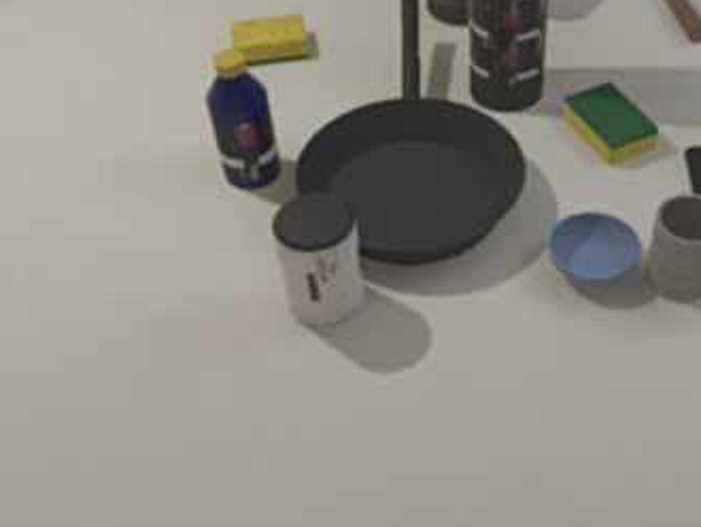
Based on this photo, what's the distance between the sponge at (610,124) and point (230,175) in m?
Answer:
I get 0.418 metres.
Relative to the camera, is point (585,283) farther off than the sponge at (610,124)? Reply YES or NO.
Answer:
NO
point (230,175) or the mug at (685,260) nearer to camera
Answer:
That would be the mug at (685,260).
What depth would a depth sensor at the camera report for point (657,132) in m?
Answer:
Looks like 1.068 metres.
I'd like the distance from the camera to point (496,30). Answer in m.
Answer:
Roughly 1.076 metres from the viewpoint.
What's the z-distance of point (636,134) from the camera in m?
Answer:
It's 1.061 metres away.
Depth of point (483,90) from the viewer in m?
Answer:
Looks like 1.144 metres.
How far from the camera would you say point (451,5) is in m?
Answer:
About 1.258 metres.
